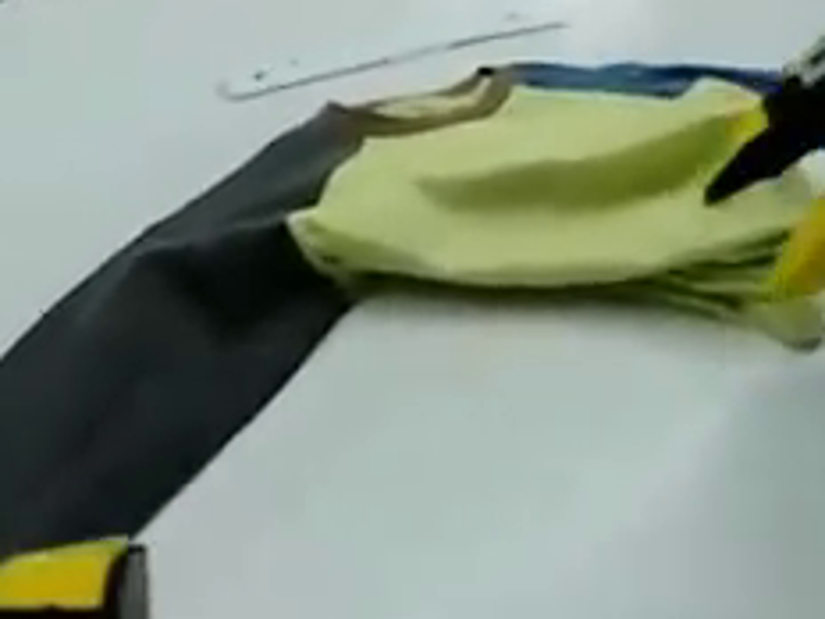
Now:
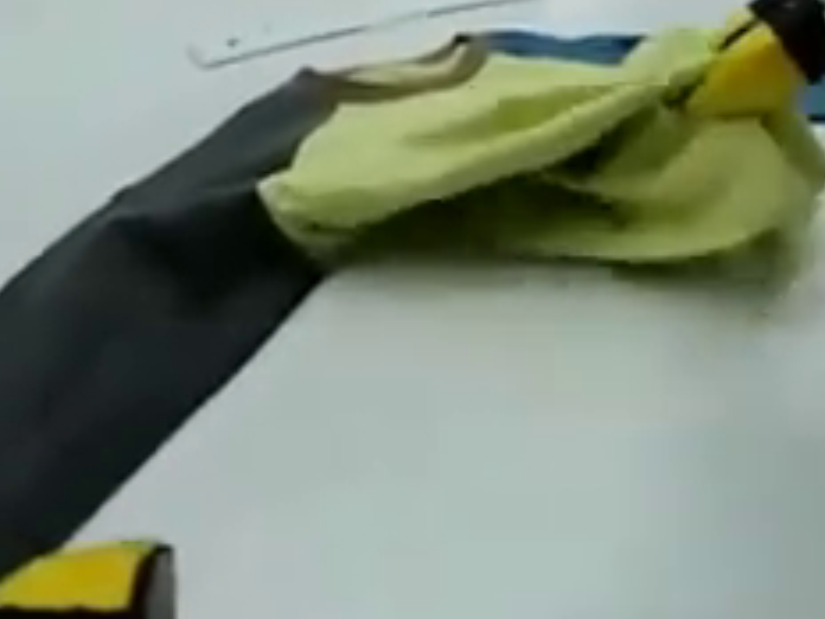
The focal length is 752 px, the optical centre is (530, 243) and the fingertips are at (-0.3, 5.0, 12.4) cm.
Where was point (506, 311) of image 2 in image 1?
[532, 341]
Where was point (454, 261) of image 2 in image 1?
[479, 292]
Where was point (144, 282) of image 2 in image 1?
[176, 314]
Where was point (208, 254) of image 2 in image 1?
[238, 284]
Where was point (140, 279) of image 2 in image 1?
[172, 311]
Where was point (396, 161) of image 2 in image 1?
[422, 196]
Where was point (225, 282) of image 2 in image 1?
[257, 311]
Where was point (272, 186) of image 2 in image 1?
[300, 221]
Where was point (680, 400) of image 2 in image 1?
[705, 428]
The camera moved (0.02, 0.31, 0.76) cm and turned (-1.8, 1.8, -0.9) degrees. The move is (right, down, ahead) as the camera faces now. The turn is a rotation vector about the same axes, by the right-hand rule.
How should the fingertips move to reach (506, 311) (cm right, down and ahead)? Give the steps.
In image 1: (532, 341)
Lens distortion: small
Corrected for the turn = (532, 341) rotated by (1.8, -1.8, 0.9) degrees = (507, 317)
Disparity in y = 317 - 311 = 6 px, too small to triangulate
Depth ~ 29.3 cm
Right of the camera = (x - centre x) * depth / focal length = (506 - 530) * 29.3 / 752 = -0.9 cm
Down from the camera = (y - centre y) * depth / focal length = (311 - 243) * 29.3 / 752 = 2.6 cm
From the fingertips = (right, down, depth) - fingertips = (-0.9, 2.6, 29.3) - (-0.3, 5.0, 12.4) = (-0.6, -2.4, 16.9) cm
If I closed now, would that point be between the fingertips? no
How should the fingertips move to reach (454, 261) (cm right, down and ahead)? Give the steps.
In image 1: (479, 292)
Lens distortion: small
Corrected for the turn = (479, 292) rotated by (1.8, -1.8, 0.9) degrees = (455, 267)
Disparity in y = 267 - 261 = 6 px, too small to triangulate
Depth ~ 31.8 cm
Right of the camera = (x - centre x) * depth / focal length = (454 - 530) * 31.8 / 752 = -3.2 cm
Down from the camera = (y - centre y) * depth / focal length = (261 - 243) * 31.8 / 752 = 0.8 cm
From the fingertips = (right, down, depth) - fingertips = (-3.2, 0.8, 31.8) - (-0.3, 5.0, 12.4) = (-2.9, -4.2, 19.4) cm
If I closed now, would that point be between the fingertips? no
